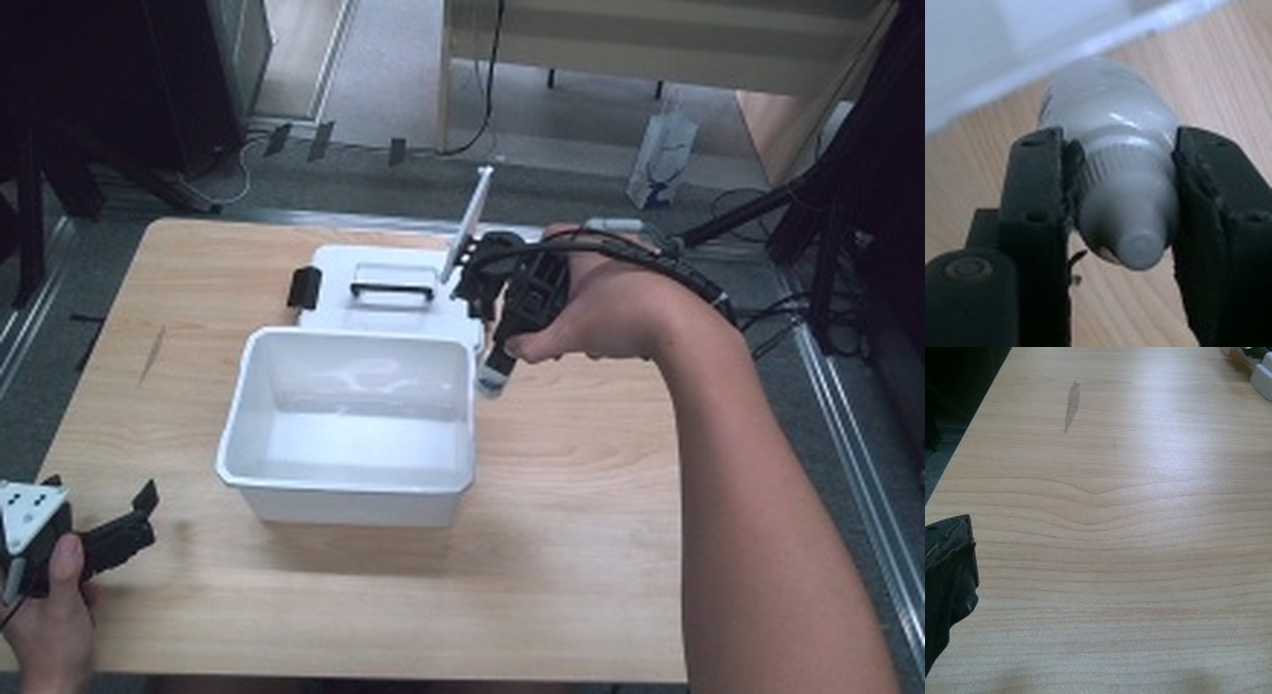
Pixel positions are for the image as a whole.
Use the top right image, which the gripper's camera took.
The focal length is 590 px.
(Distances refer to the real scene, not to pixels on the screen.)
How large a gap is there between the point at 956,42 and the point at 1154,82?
4.19 inches

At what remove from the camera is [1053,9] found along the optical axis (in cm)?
30.1

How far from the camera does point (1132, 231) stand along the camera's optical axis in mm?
91

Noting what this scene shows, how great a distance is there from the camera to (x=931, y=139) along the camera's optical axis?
1.018 feet

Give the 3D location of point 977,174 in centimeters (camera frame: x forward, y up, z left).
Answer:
(31.7, 0.0, 6.5)

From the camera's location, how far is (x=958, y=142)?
312 millimetres

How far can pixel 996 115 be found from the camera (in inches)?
12.24

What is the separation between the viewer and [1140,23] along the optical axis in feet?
0.58

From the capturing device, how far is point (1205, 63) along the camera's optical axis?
1.039 feet

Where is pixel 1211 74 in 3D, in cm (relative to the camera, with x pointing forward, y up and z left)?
(31.8, 5.4, -6.0)

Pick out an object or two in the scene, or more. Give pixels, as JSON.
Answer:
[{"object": "small white bottle", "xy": [1113, 177]}]

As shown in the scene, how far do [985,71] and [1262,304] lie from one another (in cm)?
24.9

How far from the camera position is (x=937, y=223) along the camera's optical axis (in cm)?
32.1

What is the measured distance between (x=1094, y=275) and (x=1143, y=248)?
0.820ft
